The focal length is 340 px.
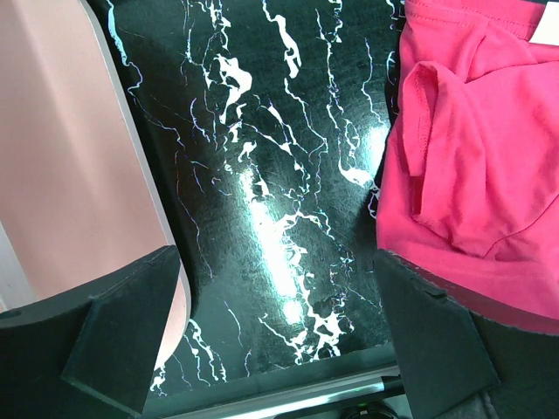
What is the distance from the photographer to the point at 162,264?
12.8 cm

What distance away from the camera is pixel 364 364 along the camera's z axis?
358 millimetres

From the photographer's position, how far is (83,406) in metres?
0.079

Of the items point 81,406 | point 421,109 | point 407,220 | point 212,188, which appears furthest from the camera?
point 212,188

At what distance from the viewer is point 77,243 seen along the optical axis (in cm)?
30.7

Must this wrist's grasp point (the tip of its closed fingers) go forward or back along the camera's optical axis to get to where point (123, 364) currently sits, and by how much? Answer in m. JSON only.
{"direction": "back", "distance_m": 0.051}

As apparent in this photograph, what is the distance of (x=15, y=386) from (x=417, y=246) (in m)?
0.281

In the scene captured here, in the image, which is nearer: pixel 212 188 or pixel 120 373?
pixel 120 373

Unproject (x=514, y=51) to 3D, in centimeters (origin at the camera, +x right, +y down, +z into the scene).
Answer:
(18.6, -12.8, 26.7)

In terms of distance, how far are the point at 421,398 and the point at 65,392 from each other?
9.6 cm

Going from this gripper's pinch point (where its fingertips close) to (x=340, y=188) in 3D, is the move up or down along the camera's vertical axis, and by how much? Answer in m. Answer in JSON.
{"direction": "up", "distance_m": 0.041}

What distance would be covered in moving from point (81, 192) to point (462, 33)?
34.4 centimetres

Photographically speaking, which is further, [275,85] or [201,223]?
[201,223]

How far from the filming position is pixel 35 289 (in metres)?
0.320

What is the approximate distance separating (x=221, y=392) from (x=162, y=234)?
0.192 m

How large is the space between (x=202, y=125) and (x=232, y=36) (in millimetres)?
81

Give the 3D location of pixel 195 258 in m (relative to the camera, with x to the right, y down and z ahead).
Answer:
(-0.084, 0.046, 0.336)

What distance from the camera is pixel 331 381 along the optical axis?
1.194 feet

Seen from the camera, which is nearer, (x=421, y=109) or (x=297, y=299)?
(x=421, y=109)

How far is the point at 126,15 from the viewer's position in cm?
29.2

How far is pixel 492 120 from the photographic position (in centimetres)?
27.1

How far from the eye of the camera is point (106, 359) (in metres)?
0.088

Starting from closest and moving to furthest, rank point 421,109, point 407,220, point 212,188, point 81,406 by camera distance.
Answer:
1. point 81,406
2. point 421,109
3. point 407,220
4. point 212,188

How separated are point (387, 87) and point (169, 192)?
0.220 metres

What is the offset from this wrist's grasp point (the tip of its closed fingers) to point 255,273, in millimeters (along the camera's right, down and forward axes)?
(-23, 41, 187)

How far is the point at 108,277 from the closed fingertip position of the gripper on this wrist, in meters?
0.068

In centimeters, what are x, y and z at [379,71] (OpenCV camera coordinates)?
(8.5, -12.3, 29.3)
